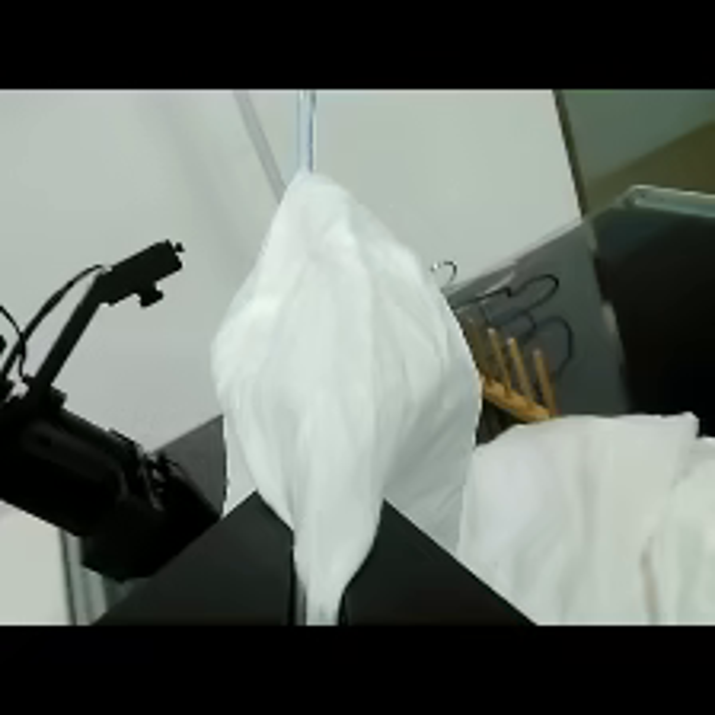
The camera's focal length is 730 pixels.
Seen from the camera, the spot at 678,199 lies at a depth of 115.8 cm.
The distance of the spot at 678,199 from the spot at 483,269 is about 32.0 cm.
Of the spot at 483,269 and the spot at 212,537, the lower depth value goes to the spot at 212,537.
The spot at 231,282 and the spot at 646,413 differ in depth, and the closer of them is the spot at 646,413.
